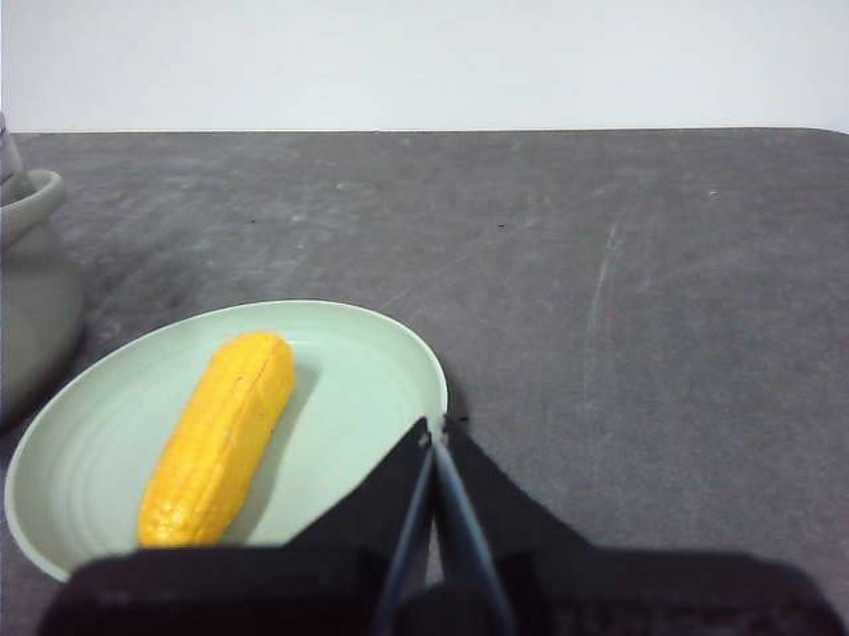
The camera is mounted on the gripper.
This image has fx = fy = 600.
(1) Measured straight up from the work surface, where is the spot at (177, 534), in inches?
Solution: 1.2 inches
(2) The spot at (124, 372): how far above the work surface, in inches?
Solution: 0.7 inches
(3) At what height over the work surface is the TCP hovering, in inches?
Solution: 4.9 inches
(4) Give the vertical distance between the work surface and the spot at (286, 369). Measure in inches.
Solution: 1.0 inches
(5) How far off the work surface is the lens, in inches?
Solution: 8.6 inches
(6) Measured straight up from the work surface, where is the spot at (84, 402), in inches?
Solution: 0.8 inches
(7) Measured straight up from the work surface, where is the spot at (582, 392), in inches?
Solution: 0.0 inches
